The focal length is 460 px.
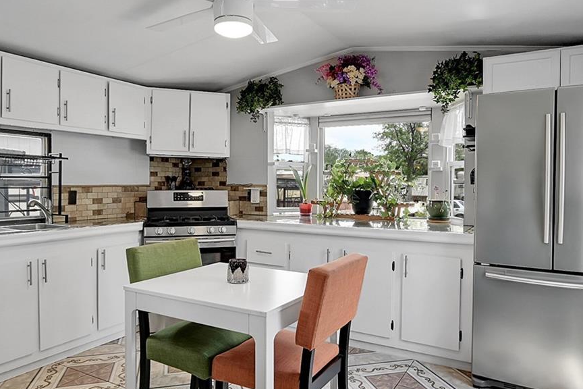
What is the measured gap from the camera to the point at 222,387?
214cm

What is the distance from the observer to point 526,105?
9.02 ft

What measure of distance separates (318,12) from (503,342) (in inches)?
97.4

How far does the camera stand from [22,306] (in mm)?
3010

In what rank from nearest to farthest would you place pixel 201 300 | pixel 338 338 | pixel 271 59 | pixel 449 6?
pixel 201 300
pixel 338 338
pixel 449 6
pixel 271 59

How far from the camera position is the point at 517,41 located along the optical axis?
341cm

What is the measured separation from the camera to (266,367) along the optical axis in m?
1.84

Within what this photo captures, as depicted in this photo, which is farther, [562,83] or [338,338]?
[562,83]

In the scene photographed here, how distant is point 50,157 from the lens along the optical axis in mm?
3627

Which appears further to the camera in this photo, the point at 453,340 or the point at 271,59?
the point at 271,59

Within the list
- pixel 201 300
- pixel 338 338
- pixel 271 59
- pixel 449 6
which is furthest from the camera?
pixel 271 59

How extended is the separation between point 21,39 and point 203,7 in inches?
49.4

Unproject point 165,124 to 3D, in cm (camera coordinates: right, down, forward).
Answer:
(-118, -65, 431)

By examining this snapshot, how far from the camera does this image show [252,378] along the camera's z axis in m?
1.95

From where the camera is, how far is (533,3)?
106 inches

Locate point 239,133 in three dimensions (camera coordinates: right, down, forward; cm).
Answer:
(-53, -63, 476)

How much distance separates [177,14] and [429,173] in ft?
8.06

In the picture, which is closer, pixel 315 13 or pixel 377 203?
pixel 315 13

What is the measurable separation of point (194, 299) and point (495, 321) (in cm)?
192

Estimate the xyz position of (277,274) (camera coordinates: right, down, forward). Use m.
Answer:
(-0.08, 0.43, 2.51)

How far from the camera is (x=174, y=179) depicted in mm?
4864

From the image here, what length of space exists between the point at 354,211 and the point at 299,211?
688 mm

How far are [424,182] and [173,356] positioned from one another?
2814 mm
